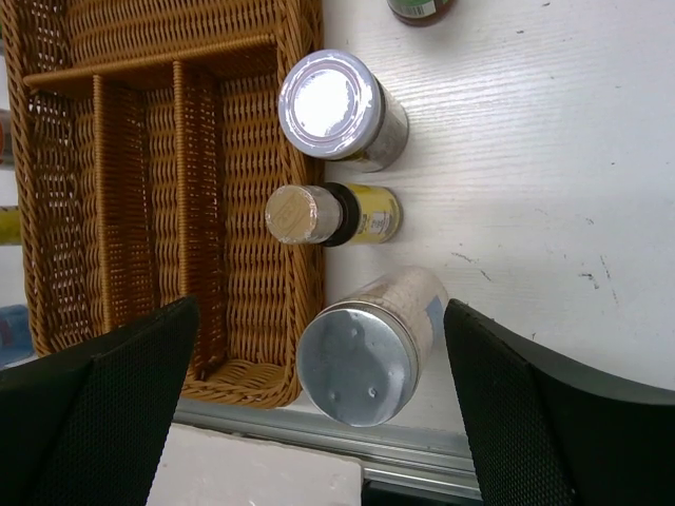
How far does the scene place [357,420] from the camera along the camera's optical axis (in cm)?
19.1

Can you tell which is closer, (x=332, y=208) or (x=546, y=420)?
(x=546, y=420)

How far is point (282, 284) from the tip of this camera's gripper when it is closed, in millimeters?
210

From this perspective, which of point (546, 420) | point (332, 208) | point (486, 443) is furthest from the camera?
point (332, 208)

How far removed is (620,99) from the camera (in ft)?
0.87

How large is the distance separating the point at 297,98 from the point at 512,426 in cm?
21.0

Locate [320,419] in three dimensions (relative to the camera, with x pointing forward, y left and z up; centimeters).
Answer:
(37.0, 1.6, -14.3)

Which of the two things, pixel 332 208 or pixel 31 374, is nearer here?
pixel 31 374

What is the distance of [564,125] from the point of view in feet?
0.91

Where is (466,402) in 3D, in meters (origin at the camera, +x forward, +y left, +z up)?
(0.122, -0.038, -0.042)

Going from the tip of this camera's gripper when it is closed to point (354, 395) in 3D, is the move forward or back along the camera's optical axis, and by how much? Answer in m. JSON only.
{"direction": "forward", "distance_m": 0.041}

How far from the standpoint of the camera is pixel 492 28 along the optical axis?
11.33 inches

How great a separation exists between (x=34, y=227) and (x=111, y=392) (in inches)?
14.99

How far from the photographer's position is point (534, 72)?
281mm

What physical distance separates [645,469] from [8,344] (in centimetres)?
50.6

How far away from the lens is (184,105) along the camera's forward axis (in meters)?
0.32

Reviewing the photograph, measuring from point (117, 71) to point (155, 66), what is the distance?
0.04 metres

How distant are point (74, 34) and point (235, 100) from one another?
204mm

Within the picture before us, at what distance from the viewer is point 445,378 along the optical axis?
1.067 ft

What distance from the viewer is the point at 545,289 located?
11.55 inches

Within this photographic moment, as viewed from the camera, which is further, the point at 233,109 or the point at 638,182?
the point at 233,109

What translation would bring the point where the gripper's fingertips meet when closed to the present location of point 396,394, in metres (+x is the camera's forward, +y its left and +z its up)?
(0.035, -0.032, -0.044)

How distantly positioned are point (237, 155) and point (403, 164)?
0.14 m

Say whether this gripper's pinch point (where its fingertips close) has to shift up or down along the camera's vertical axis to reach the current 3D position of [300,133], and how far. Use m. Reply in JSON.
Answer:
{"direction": "up", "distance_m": 0.091}

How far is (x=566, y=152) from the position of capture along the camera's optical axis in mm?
280

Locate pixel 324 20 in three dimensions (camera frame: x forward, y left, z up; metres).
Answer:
(0.328, 0.011, 0.191)

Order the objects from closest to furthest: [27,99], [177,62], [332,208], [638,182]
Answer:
[332,208], [638,182], [177,62], [27,99]
